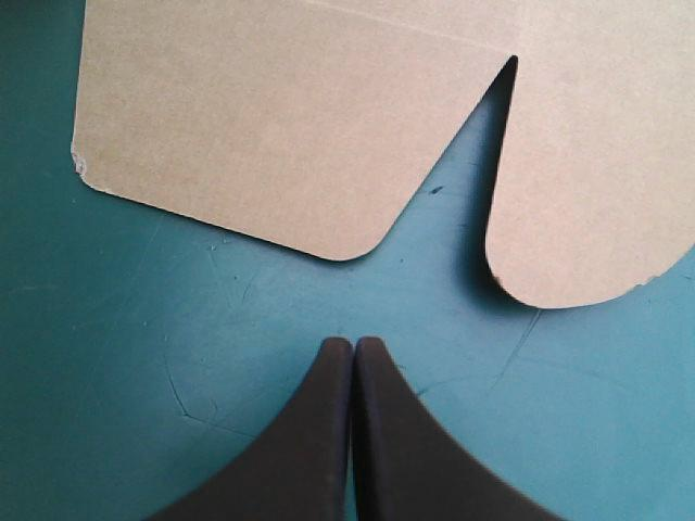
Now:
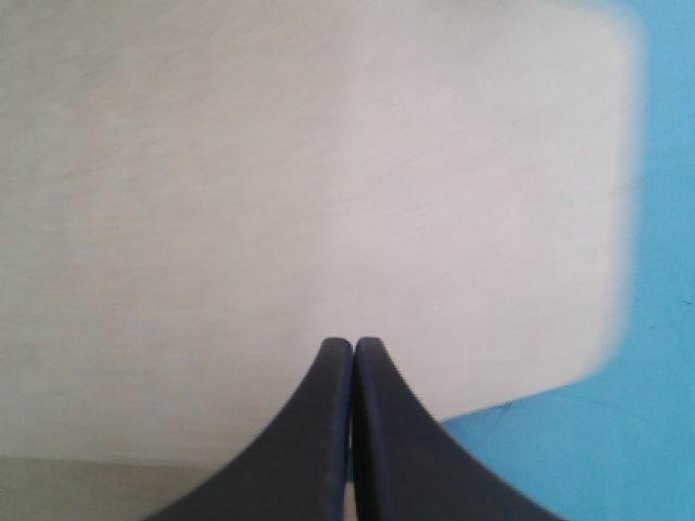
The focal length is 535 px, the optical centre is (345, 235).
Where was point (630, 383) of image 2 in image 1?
[626, 356]
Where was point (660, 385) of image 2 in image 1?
[657, 359]
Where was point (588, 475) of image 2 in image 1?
[580, 446]
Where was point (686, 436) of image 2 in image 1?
[680, 411]
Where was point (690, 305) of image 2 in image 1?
[690, 280]
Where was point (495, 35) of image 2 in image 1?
out of view
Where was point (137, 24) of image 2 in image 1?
out of view
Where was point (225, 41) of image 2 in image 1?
out of view
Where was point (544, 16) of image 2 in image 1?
out of view
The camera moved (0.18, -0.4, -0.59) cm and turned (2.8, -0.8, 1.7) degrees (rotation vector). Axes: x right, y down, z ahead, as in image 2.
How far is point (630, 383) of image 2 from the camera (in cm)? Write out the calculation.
Same point in image 1: (626, 356)
Lens distortion: small
With the camera's turn undone = (626, 356) rotated by (-2.8, 0.8, -1.7) degrees = (643, 376)
Shift in x = 643 - 630 = 13 px
Pixels from centre = 643 - 345 = 298 px
Depth = (focal length * move right - pixels from centre * move ahead) / shift = (535 * 0.18 - 298 * (-0.59)) / 13 = (96.3 - (-175.82)) / 13 = 272.12 / 13 = 20.9 cm
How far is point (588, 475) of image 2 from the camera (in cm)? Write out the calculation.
Same point in image 1: (580, 446)
Lens distortion: small
With the camera's turn undone = (580, 446) rotated by (-2.8, 0.8, -1.7) degrees = (601, 471)
Shift in x = 601 - 588 = 13 px
Pixels from centre = 601 - 345 = 256 px
Depth = (focal length * move right - pixels from centre * move ahead) / shift = (535 * 0.18 - 256 * (-0.59)) / 13 = (96.3 - (-151.04)) / 13 = 247.34 / 13 = 19.0 cm
